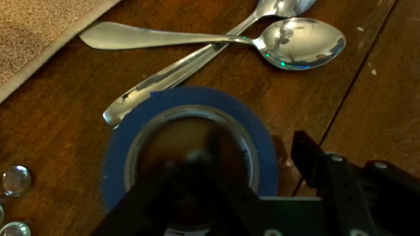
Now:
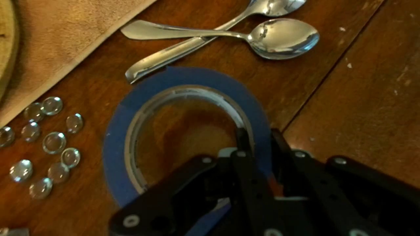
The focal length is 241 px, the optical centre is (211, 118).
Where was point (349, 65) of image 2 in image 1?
[373, 72]
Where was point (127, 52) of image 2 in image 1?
[92, 68]
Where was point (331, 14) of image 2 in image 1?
[345, 12]
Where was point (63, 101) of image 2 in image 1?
out of view
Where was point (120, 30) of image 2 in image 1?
[79, 36]
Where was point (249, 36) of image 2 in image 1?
[260, 42]
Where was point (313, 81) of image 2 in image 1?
[338, 93]
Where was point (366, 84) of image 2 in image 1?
[394, 93]
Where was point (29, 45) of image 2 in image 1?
out of view
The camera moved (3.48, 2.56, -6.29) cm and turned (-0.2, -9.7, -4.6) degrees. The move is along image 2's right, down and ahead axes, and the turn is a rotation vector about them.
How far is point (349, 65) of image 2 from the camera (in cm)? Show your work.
Same point in image 1: (373, 72)
Lens distortion: small
Without the rotation = (373, 72) rotated by (0.2, 9.7, 4.6) degrees = (445, 81)
Parallax in x = 445 - 349 = 96 px
Pixels from centre = 445 - 211 = 234 px
Depth = (focal length * move right - pixels from centre * move ahead) / parallax = (241 * 3.48 - 234 * (-6.29)) / 96 = (838.68 - (-1471.86)) / 96 = 2310.54 / 96 = 24.1 cm
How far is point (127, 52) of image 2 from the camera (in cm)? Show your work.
Same point in image 1: (92, 68)
Lens distortion: small
Without the rotation = (92, 68) rotated by (0.2, 9.7, 4.6) degrees = (143, 63)
Parallax in x = 143 - 127 = 16 px
Pixels from centre = 143 - 211 = -68 px
Depth = (focal length * move right - pixels from centre * move ahead) / parallax = (241 * 3.48 - (-68) * (-6.29)) / 16 = (838.68 - 427.72) / 16 = 410.96 / 16 = 25.7 cm
